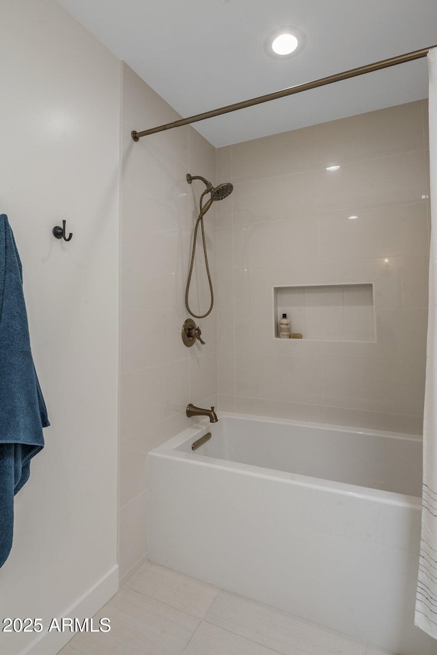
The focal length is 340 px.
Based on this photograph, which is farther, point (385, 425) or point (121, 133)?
point (385, 425)

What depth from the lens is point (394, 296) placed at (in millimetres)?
1995

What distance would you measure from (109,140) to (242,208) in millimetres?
1129

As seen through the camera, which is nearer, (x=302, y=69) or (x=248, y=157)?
(x=302, y=69)

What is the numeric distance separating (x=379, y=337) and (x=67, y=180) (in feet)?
6.06

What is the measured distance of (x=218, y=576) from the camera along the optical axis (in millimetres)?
1576

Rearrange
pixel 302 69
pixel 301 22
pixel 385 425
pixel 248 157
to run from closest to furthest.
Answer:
1. pixel 301 22
2. pixel 302 69
3. pixel 385 425
4. pixel 248 157

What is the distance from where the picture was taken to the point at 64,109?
1.30m

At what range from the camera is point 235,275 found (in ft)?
8.05

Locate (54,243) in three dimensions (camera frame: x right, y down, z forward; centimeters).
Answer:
(-62, -32, 127)

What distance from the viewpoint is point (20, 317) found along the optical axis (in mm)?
1013

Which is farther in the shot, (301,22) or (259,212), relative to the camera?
(259,212)

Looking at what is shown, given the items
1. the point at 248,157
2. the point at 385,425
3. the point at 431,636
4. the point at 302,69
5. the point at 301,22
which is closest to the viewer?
the point at 431,636

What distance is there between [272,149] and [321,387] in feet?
5.44

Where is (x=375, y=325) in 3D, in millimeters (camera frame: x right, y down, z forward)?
(962, -15, 2059)

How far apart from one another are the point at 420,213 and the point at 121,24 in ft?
5.79

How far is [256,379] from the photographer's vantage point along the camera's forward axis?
2.40 meters

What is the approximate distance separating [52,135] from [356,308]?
6.08 feet

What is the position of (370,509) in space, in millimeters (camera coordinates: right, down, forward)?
(591, 707, 1304)

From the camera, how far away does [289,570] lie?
4.69ft

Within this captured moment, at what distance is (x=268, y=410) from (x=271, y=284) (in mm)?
886

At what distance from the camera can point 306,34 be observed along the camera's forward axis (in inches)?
58.4

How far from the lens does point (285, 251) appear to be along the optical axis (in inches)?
89.9
